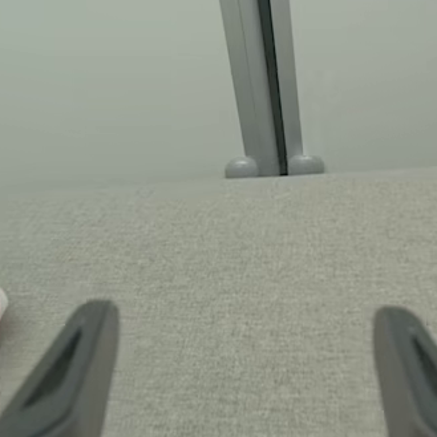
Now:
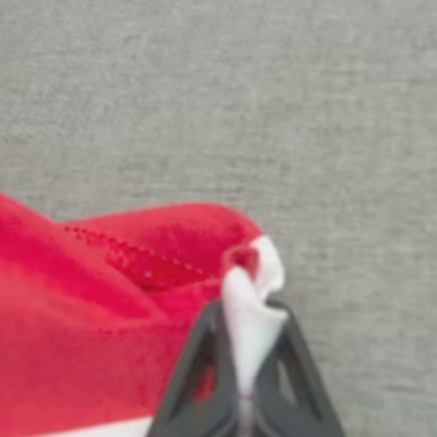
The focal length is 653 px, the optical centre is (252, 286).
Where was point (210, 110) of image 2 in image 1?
[143, 430]
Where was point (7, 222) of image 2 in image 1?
out of view
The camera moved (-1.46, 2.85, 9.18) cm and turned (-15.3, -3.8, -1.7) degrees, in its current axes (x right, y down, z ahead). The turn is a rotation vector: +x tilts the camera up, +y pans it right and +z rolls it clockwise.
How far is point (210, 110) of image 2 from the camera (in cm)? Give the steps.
In image 1: (143, 430)
Lens distortion: small
With the camera's turn undone = (143, 430) rotated by (15.3, 3.8, 1.7) degrees = (188, 250)
Parallax in y = 250 - 110 = 140 px
Pixels from centre = 250 - 286 = -36 px
Depth = (focal length * move down - pixels from centre * move ahead) / parallax = (653 * 2.85 - (-36) * 9.18) / 140 = (1861.05 - (-330.48)) / 140 = 2191.53 / 140 = 15.7 cm
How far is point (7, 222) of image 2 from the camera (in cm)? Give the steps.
In image 1: out of view, so can't triangulate
Depth by eye ~ 12.7 cm
